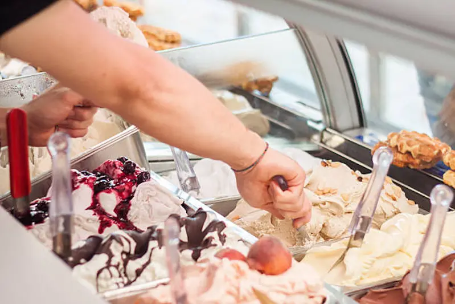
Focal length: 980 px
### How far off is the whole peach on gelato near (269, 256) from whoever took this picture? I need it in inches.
46.1 in

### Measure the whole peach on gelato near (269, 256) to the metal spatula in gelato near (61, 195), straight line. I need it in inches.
10.1 in

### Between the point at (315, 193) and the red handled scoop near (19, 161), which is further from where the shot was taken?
The point at (315, 193)

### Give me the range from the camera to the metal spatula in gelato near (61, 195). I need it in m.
1.129 m

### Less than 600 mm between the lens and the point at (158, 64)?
No

